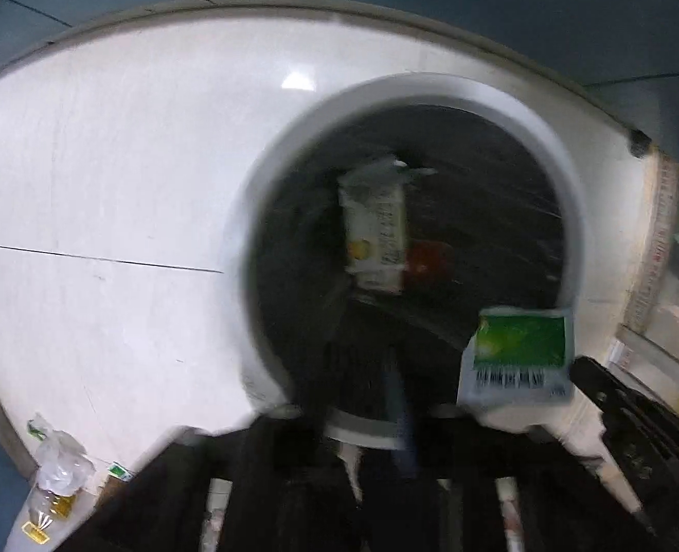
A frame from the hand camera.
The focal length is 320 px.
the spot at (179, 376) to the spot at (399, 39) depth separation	15.2 centimeters
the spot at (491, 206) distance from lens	25.1 centimeters
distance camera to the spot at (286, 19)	31.6 centimeters
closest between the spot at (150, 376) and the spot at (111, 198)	the spot at (111, 198)
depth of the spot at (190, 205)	39.5 centimeters
